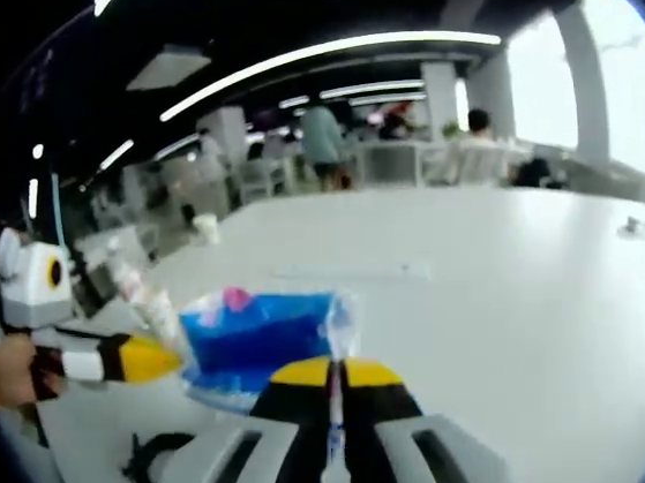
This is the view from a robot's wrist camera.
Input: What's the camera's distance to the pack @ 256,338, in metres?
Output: 0.14
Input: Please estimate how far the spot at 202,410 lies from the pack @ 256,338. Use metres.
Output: 0.17
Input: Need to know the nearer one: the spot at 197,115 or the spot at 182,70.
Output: spot at 182,70
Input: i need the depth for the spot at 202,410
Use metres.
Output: 0.20
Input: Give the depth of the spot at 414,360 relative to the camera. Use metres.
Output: 0.23
